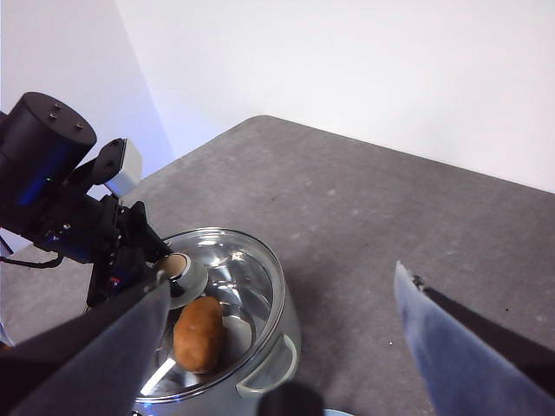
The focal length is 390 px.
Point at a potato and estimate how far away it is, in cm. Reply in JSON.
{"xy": [199, 327], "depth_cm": 46.1}
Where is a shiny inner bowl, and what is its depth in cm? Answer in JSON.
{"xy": [245, 275], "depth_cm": 54.1}
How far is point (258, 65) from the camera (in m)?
1.043
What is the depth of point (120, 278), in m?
0.353
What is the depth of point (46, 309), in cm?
66.2
